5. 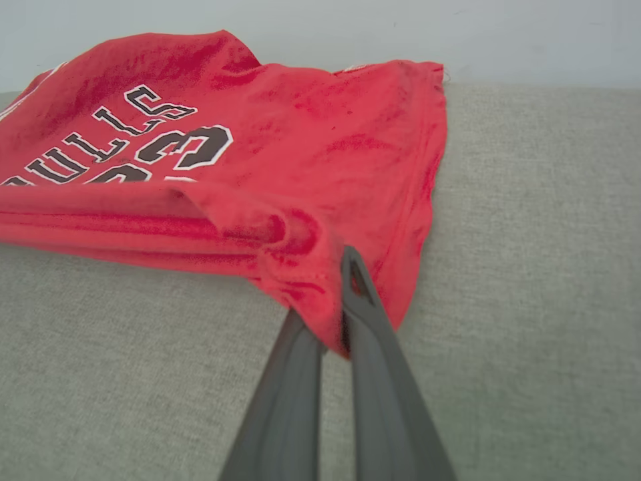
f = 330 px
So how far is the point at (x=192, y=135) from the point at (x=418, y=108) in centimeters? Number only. 16.6
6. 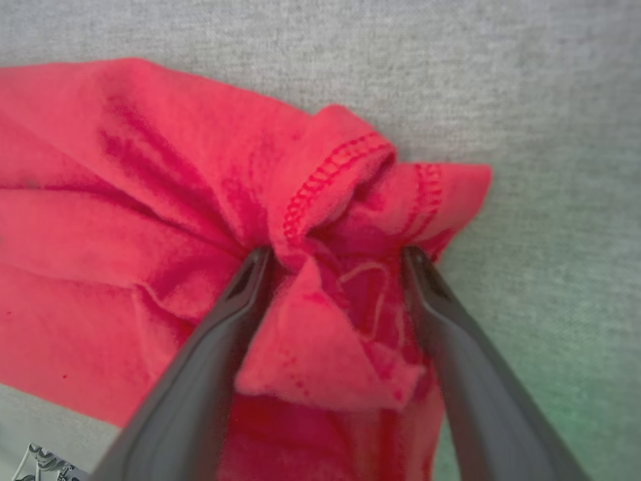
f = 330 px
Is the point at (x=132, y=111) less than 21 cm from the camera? Yes.
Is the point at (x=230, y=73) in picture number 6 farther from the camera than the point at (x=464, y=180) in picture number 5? No.
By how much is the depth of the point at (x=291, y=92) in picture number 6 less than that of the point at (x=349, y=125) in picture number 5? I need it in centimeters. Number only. 12.2
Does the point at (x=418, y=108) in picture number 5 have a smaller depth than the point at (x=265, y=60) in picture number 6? No.
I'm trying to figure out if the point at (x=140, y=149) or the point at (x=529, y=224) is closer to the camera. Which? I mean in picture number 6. point at (x=529, y=224)
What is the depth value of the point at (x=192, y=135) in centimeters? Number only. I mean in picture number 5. 23.9
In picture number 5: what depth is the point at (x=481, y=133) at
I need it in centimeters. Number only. 20.7
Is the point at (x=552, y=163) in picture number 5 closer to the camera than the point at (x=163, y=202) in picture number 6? No.
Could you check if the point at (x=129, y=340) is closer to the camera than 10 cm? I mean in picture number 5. No.
